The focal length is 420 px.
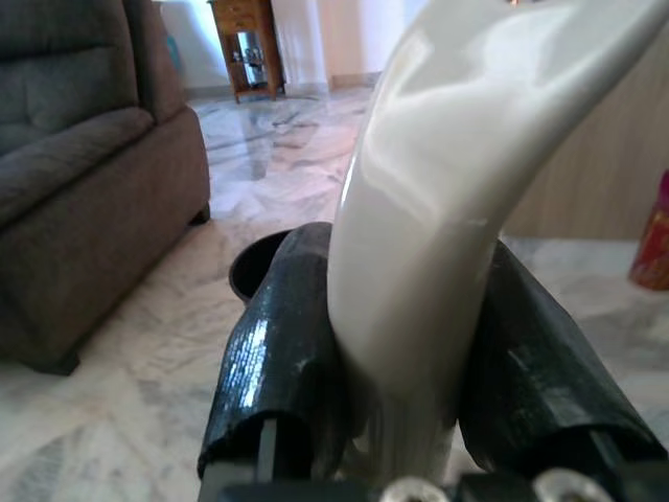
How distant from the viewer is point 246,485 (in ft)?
0.278

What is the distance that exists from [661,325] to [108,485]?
133.8cm

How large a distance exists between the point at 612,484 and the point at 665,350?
1.162 metres

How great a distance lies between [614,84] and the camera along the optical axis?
77mm

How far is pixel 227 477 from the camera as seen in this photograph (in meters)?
0.087

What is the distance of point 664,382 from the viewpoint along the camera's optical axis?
919 mm

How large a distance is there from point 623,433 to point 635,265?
130.0 centimetres

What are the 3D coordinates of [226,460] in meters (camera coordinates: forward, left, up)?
(0.091, 0.023, -0.047)

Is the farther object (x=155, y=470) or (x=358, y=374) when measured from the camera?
(x=155, y=470)

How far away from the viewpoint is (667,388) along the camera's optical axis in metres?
0.908

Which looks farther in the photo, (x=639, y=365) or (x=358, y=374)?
(x=639, y=365)

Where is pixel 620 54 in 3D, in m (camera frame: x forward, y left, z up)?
(0.072, -0.049, 0.032)

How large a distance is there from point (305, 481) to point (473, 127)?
8.0cm

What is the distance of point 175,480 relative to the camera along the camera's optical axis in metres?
0.919

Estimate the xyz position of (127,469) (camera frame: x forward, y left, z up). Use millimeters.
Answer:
(947, 464, -504)

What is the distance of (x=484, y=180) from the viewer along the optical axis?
3.31 inches

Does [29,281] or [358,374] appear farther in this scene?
[29,281]

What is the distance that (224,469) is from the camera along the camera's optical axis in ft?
0.295

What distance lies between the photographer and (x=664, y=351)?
0.975m

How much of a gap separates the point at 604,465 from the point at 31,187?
3.769ft
